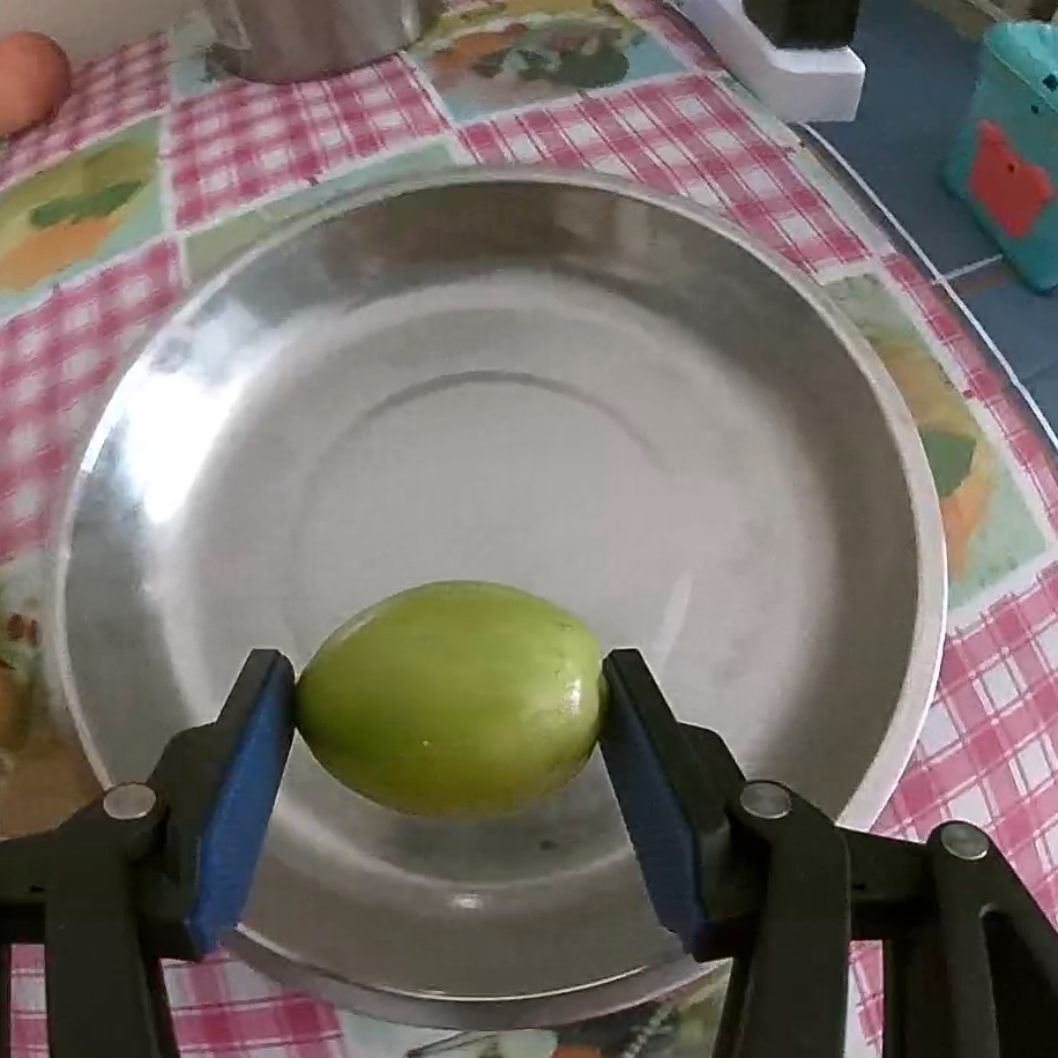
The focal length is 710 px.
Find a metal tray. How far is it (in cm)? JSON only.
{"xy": [572, 392], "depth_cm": 21.1}
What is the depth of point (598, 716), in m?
0.10
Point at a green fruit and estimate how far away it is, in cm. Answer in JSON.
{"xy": [456, 699], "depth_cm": 9.9}
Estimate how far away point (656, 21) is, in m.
0.29
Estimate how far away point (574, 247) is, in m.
0.21
